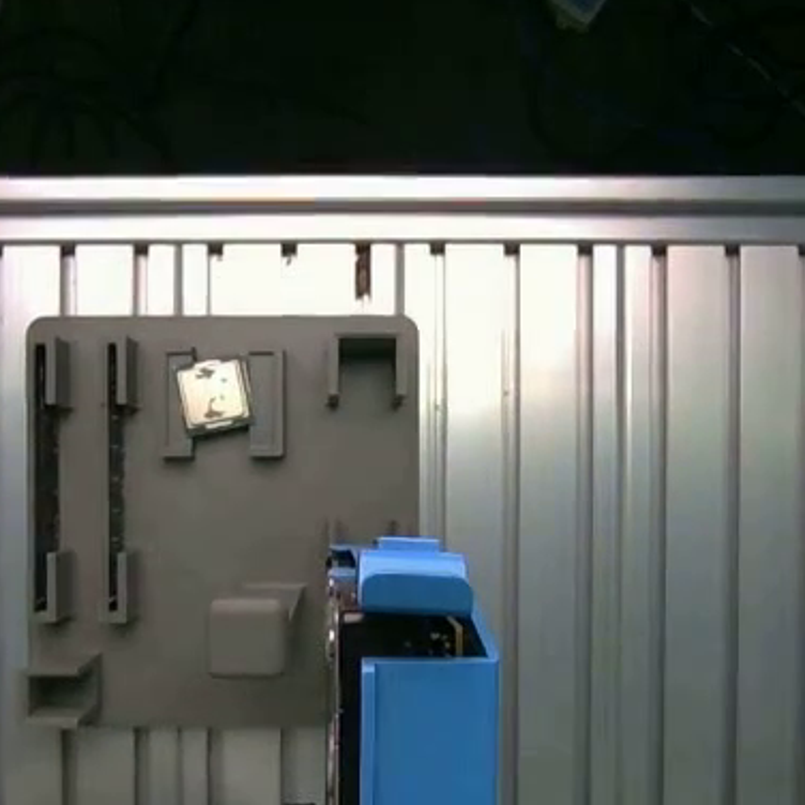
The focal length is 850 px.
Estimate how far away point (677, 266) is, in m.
0.452
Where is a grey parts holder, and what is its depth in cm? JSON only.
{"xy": [180, 542], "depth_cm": 44.6}
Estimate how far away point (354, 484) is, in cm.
44.7
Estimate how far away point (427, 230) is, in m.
0.451
